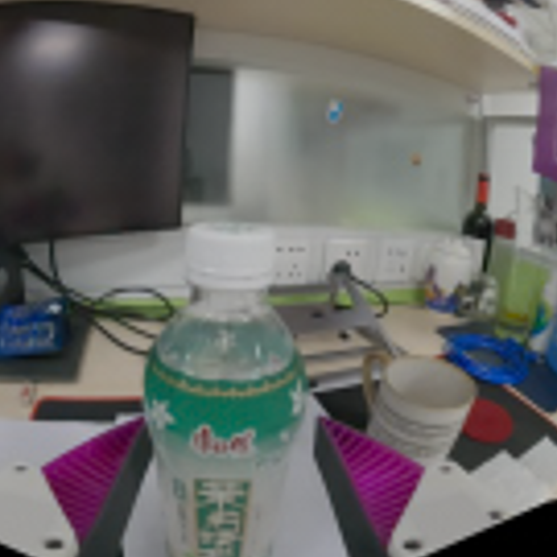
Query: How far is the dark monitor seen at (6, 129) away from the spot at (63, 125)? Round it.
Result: 8 cm
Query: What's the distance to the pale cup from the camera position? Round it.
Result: 24 cm
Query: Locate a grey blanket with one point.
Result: This image doesn't seem to have a grey blanket in it.
